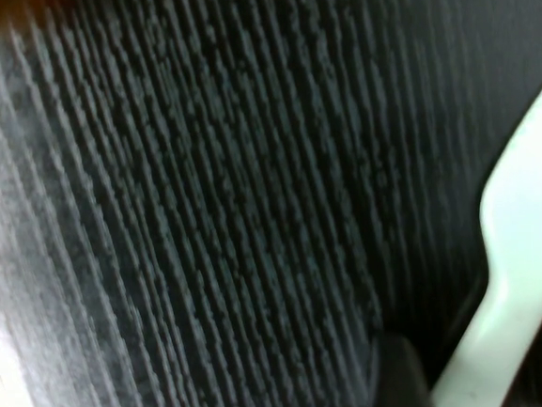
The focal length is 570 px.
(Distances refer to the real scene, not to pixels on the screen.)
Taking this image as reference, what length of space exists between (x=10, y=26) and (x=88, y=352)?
66mm

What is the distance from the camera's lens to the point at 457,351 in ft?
0.394

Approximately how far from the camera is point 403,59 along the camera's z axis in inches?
4.48

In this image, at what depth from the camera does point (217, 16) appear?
4.40 inches

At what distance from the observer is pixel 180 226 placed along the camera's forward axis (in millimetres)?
117

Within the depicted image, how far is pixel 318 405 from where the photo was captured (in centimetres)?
12.4

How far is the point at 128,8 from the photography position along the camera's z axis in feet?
0.365

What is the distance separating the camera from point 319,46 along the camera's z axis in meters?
0.113

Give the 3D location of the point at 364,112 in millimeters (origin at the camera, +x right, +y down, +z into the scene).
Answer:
(19, -18, 115)

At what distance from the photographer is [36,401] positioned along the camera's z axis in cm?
12.1

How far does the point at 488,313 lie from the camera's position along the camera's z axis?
11.9 cm

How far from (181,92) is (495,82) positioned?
0.205 feet

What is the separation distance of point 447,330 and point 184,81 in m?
0.075

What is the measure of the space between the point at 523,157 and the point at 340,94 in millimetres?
39

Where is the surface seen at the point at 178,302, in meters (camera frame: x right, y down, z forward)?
(-0.020, 0.021, 0.119)

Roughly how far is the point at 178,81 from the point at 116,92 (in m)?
0.012

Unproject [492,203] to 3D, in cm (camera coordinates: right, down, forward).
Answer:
(4.5, 0.0, 11.6)

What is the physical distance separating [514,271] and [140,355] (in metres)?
0.080
